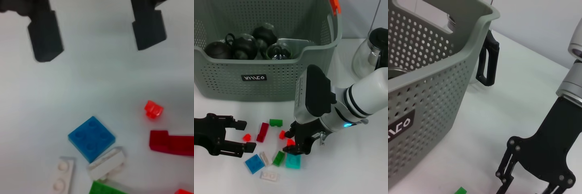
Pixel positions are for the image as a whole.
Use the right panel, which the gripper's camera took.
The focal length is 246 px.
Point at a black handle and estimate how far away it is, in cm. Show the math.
Location: (488, 60)
Opposite edges: (484, 84), (492, 35)
Size in the image = √((492 − 484)² + (84 − 35)²) = 50 px
Physical size ≈ 10.1 cm
Depth = focal length × physical size ÷ size in the image = 246 × 10.1 ÷ 50 = 49.7 cm
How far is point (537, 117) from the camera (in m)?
0.515
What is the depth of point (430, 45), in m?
0.381
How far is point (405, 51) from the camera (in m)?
0.402
